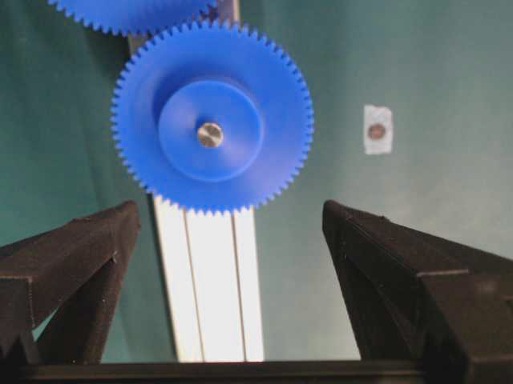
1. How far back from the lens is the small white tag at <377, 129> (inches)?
13.1 in.
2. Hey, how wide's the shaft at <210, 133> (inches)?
0.5 in.
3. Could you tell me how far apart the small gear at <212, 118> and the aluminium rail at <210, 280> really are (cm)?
15.0 cm.
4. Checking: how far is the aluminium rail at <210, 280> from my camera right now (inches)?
14.2 in.
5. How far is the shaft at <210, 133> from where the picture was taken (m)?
0.250 m.
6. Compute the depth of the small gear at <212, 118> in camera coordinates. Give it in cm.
24.9 cm.
